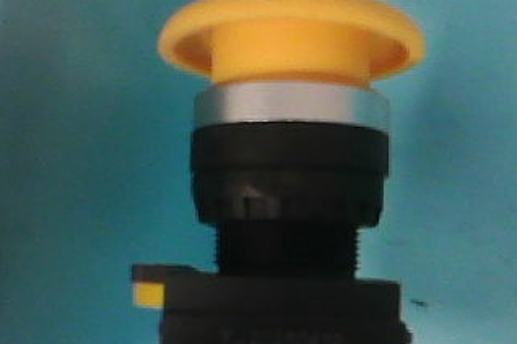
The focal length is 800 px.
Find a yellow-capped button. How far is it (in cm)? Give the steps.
Location: (247, 34)
Endpoints: (161, 31), (423, 40)
Size in the image = √((423 − 161)² + (40 − 31)²) = 262 px
Real size ≈ 3.7 cm
Distance from the camera = focal length × real size / size in the image = 800 × 3.7 / 262 = 11.3 cm
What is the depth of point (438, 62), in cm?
18.9
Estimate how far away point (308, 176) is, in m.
0.105
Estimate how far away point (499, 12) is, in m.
0.186
